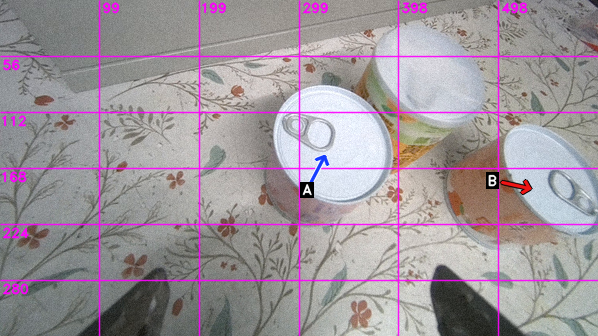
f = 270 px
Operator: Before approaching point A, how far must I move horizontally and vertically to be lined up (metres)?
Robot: 0.017 right and 0.004 up
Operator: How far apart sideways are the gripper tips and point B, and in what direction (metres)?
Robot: 0.152 right
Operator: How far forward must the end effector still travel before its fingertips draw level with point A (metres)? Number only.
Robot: 0.072
